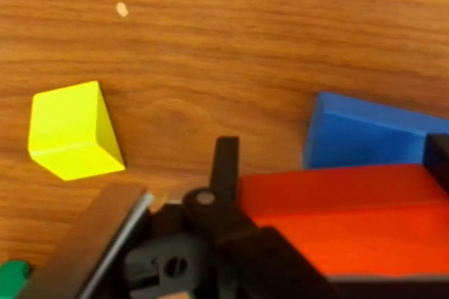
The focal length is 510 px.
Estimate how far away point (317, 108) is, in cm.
20.1
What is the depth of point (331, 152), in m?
0.184
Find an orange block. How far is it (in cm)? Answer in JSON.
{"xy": [362, 238], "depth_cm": 14.7}
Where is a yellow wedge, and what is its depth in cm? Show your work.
Location: (70, 130)
Edge pixels: (60, 88), (80, 178)
Span in pixels = √((80 - 60)² + (178 - 88)²) = 92 px
Real span ≈ 4.0 cm
Depth = focal length · real span / span in pixels = 510 · 4.0 / 92 = 22.2 cm
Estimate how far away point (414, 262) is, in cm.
14.8
